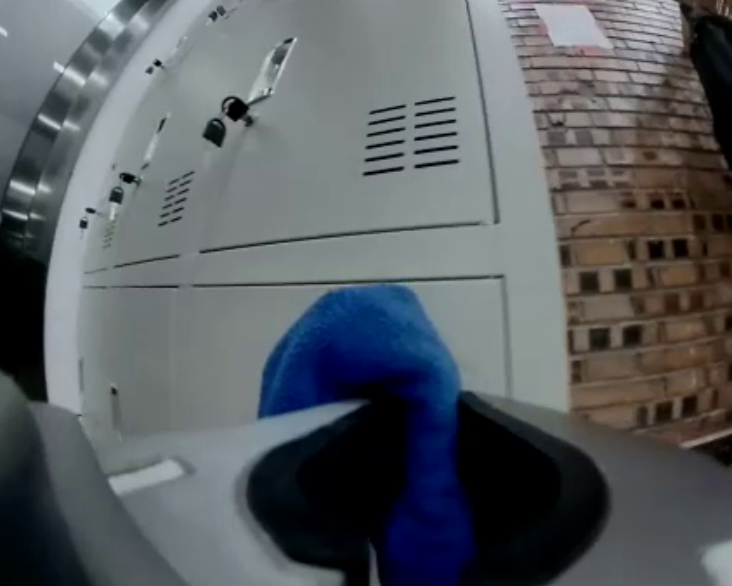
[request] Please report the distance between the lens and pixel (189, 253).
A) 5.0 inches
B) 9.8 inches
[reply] B)
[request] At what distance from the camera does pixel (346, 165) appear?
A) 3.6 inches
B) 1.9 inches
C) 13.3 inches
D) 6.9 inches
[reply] D)
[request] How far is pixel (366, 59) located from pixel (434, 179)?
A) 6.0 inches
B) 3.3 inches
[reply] A)
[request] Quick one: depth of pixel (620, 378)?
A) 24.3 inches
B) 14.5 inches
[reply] B)
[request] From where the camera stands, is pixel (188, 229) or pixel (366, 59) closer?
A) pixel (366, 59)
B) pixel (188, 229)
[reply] A)
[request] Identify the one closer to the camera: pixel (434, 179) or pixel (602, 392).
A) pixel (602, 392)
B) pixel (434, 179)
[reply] B)
